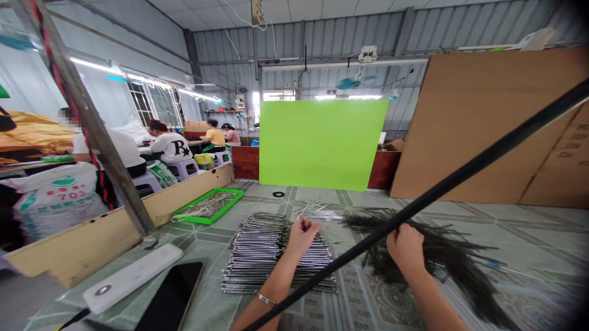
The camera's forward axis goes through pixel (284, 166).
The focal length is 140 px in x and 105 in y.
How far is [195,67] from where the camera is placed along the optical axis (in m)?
3.725

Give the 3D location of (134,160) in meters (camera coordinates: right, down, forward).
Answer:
(-1.538, -0.079, 1.474)

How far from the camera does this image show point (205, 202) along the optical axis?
0.624 m

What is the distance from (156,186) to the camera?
172.3cm

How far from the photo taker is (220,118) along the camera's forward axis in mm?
4163

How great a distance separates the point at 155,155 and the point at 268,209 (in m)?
2.699

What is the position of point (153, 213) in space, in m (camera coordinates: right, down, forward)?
(-0.425, 0.201, 0.465)

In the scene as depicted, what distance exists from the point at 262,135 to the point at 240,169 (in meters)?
0.329

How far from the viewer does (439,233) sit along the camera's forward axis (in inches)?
19.08

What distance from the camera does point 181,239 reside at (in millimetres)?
444

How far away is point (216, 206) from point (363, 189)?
0.762m

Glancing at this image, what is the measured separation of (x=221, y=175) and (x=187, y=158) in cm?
202.8

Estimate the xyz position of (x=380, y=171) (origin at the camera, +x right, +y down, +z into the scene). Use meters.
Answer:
(0.532, 0.038, 0.800)

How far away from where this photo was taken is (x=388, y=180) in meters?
0.839

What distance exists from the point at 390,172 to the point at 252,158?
2.608 feet

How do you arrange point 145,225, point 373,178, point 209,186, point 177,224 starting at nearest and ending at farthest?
point 145,225, point 177,224, point 209,186, point 373,178

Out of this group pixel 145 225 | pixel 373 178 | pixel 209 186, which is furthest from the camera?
pixel 373 178

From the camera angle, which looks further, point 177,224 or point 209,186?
point 209,186

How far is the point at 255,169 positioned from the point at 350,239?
0.653m

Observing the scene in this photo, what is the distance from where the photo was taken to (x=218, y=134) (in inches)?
117.85

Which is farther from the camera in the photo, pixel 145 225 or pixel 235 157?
pixel 235 157

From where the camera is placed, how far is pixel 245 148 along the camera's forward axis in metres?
0.854
